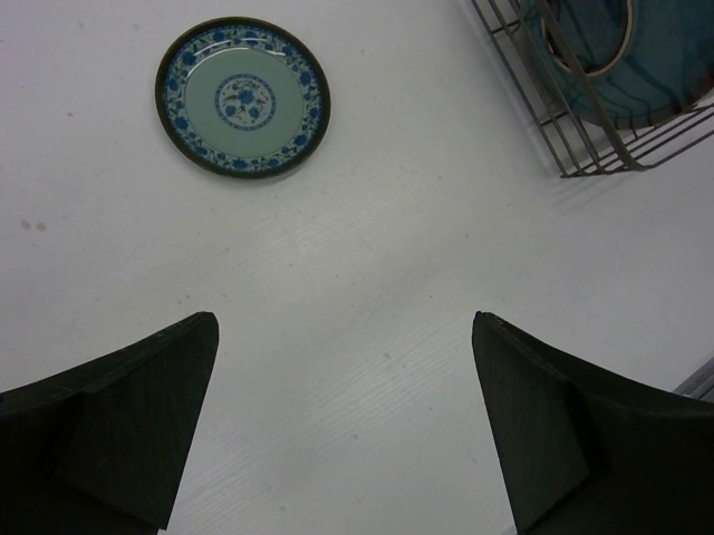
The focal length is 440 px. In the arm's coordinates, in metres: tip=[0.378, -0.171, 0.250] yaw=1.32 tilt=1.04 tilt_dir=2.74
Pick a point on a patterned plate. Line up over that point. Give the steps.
Patterned plate: pixel (243, 91)
Going straight down, the gripper lands at: (288, 329)
Offset right in the image ≈ -0.044 m
Offset up in the image ≈ 0.214 m
Image right, in the arm's axes = (cos(yaw), sin(yaw)) = (cos(1.32), sin(1.32)) = (0.248, 0.969)
Image up, in the arm's axes = (-sin(yaw), cos(yaw)) = (-0.969, 0.248)
Move = offset right × image right + offset up × image up = -0.044 × (0.248, 0.969) + 0.214 × (-0.969, 0.248) = (-0.218, 0.010) m
Goal = tip + move = (0.378, -0.171) + (-0.218, 0.010) = (0.160, -0.161) m
Distance to move = √((-0.218)² + 0.010²) = 0.218 m
Already lined up (within 0.02 m)? 0.218 ≥ 0.02, so no
